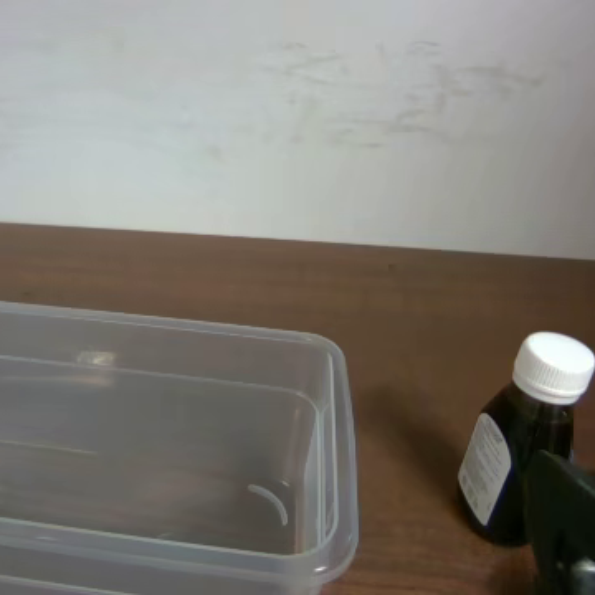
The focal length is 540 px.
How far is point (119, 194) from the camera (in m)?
0.636
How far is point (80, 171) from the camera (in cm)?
62.8
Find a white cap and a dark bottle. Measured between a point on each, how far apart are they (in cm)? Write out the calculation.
White cap: at (554, 366), depth ≈ 23.2 cm
Dark bottle: at (524, 423), depth ≈ 24.9 cm
Gap in the image plane ≈ 3.0 cm
Depth gap = 24.9 - 23.2 = 1.7 cm
Total distance = √(gap in the image plane² + depth gap²) = √(3.0² + 1.7²) = 3.4 cm
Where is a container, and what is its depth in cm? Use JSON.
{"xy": [147, 435], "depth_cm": 31.1}
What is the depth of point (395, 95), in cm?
55.3
